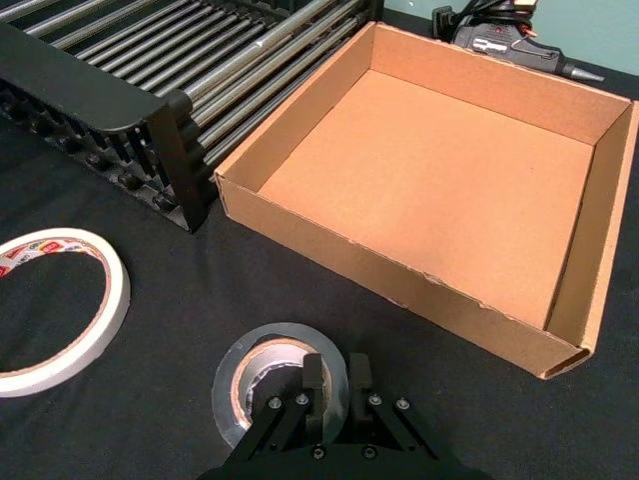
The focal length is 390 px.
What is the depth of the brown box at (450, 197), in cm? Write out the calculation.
Actual span ≈ 20.2 cm
Edge pixels: (251, 135), (615, 248)
Span in the image = √((615 − 251)² + (248 − 135)²) = 381 px
Distance = focal length × actual span ÷ span in the image = 390 × 20.2 ÷ 381 = 20.7 cm
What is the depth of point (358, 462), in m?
0.115
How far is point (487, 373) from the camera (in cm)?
19.5
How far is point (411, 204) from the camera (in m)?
0.257
